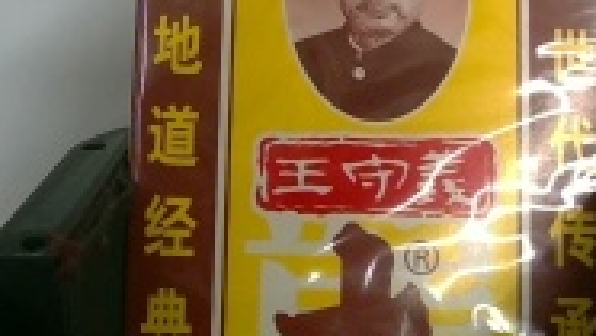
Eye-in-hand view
Q: If I'm looking through this camera, how far away is the box at (370, 168) (centimetres)?
A: roughly 7.9 cm
Q: Is it pixel (17, 136) or pixel (392, 308) that's farther from the camera?
A: pixel (17, 136)
Q: In this picture, how far from the camera is pixel (338, 113) (centimetres)?
A: roughly 7.9 cm
Q: Need depth of pixel (197, 174) from the camera. Measure in centimetres.
A: roughly 7.8 cm
Q: Need depth of pixel (552, 4) from the camera. Measure in centimetres.
A: roughly 8.0 cm
